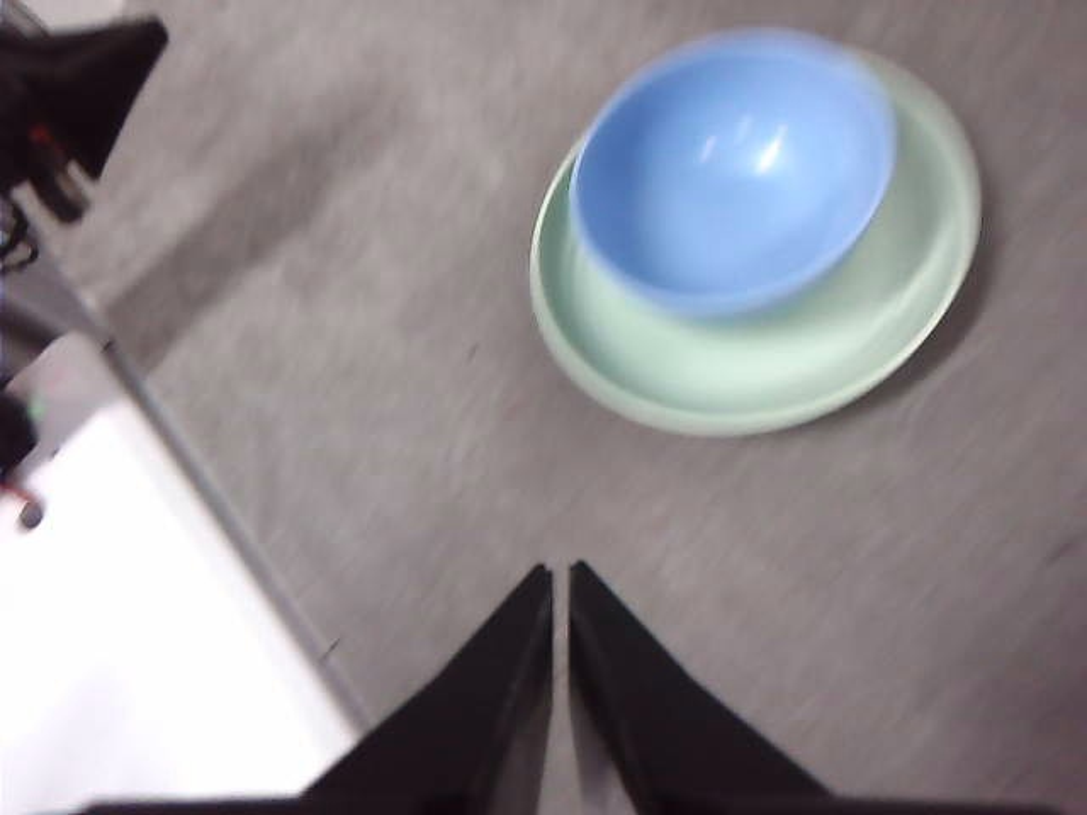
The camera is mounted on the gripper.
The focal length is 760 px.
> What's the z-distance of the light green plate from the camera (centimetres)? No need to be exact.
About 35 cm.
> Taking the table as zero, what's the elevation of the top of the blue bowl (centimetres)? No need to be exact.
About 6 cm.
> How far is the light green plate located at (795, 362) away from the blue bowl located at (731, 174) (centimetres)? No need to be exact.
About 11 cm.
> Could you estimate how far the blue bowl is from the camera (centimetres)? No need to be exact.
About 39 cm.
